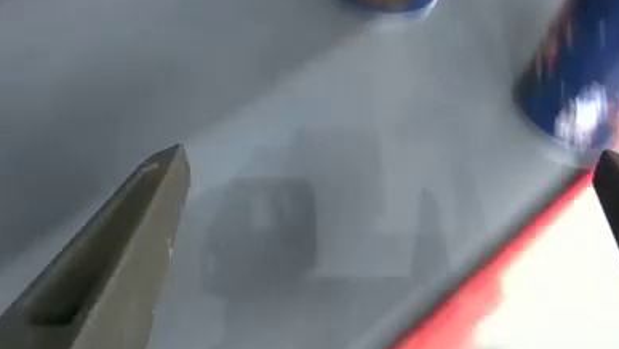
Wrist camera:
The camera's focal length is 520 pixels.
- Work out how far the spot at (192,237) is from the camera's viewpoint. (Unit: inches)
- around 9.9 in
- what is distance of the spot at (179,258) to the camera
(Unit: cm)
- around 24.7 cm
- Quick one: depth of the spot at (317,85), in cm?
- around 28.3 cm
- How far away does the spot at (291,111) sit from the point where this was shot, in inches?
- around 10.9 in
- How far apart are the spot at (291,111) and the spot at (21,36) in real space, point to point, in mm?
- around 164 mm
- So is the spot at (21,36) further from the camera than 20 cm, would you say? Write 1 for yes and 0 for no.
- 1
